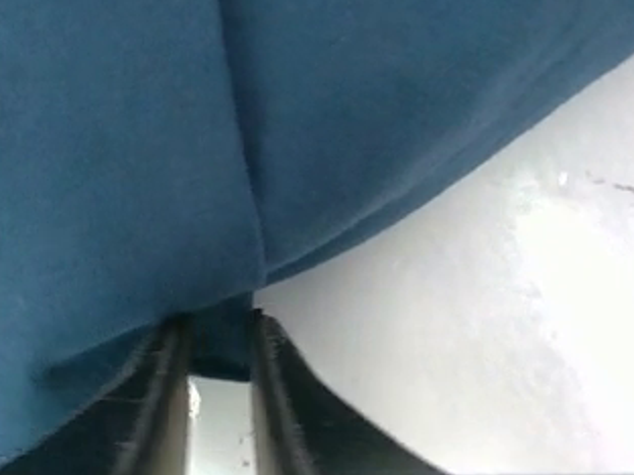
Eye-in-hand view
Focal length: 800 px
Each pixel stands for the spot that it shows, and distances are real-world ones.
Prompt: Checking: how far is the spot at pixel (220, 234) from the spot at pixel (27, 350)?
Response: 0.041 meters

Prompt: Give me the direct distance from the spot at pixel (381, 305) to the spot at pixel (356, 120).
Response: 0.036 meters

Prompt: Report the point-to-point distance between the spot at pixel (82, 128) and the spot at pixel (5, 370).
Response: 0.046 meters

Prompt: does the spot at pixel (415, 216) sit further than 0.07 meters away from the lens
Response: yes

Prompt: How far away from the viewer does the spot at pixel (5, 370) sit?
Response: 0.139 meters

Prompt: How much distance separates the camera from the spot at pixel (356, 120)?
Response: 0.134 meters

